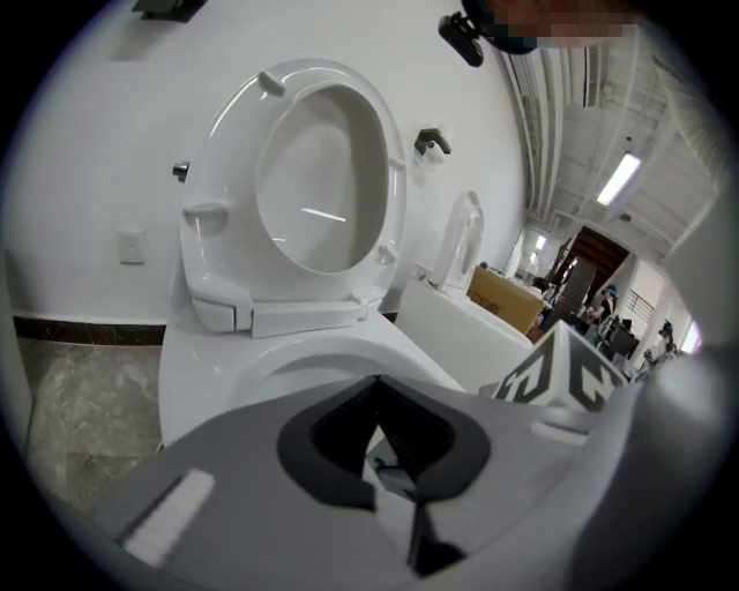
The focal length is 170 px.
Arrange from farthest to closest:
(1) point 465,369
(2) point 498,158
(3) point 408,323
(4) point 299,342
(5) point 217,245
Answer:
(2) point 498,158 > (3) point 408,323 > (1) point 465,369 > (4) point 299,342 > (5) point 217,245

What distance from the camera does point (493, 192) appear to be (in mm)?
1386

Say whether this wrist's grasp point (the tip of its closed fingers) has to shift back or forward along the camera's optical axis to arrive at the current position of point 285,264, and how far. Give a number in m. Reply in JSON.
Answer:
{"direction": "forward", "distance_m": 0.089}

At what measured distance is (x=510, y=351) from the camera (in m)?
0.555

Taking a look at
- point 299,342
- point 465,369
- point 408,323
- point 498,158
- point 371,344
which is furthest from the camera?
point 498,158

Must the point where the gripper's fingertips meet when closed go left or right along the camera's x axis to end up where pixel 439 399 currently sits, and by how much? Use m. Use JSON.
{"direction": "right", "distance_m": 0.022}

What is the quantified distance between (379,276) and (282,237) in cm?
19.3

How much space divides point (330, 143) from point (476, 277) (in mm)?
1316

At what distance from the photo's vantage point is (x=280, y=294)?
0.729ft

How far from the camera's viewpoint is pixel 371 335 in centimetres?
31.2

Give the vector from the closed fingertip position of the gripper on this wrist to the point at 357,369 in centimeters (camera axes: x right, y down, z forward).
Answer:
(-3.5, 9.6, 21.5)

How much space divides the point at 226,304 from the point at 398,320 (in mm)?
830

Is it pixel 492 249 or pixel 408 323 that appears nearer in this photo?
pixel 408 323

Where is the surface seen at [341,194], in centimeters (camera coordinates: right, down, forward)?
(-5.5, -18.1, 28.9)

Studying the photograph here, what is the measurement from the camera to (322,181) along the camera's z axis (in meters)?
0.261

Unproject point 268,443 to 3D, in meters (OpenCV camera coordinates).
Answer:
(-0.034, 0.050, 0.042)

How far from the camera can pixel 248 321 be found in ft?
0.598

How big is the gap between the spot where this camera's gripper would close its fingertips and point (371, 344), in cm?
19.1

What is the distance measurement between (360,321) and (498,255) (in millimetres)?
3178

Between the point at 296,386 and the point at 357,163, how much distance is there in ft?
1.412

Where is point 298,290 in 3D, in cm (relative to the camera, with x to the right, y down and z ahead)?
(-10.3, -0.5, 23.6)

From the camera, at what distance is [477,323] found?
24.77 inches

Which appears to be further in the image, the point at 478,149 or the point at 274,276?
the point at 478,149

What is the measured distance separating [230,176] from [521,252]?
565.9 centimetres

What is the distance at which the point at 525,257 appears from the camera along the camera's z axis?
378.8 centimetres

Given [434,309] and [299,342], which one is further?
[434,309]

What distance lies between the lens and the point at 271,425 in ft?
0.162
